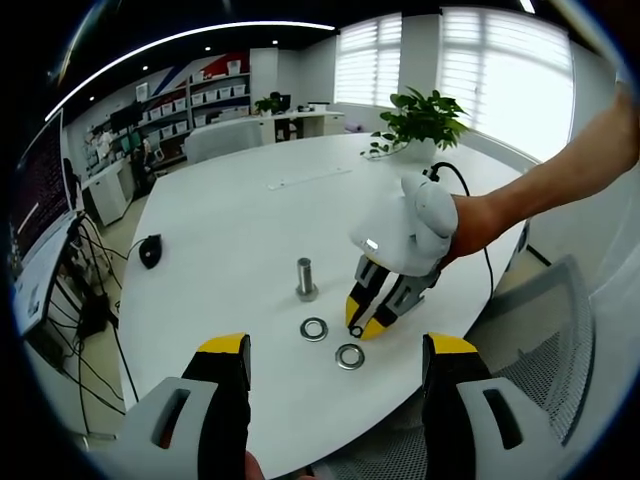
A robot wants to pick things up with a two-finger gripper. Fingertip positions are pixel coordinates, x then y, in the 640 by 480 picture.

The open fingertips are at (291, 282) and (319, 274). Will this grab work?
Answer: Yes

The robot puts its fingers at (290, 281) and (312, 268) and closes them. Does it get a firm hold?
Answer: Yes

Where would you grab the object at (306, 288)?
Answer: [[290, 288], [320, 269]]

